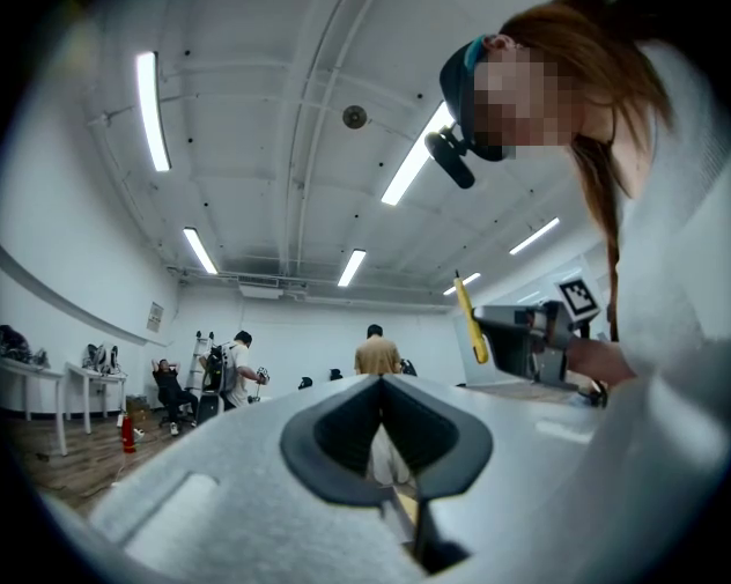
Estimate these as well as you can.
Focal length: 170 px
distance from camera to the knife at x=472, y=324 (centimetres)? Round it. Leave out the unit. 22
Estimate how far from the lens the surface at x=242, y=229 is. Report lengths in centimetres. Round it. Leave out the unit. 247
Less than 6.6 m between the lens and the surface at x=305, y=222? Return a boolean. True
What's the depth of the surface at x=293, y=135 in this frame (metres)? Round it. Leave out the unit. 1.36
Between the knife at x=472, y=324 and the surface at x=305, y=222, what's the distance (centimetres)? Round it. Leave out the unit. 304
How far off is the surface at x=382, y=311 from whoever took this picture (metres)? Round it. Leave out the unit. 4.56
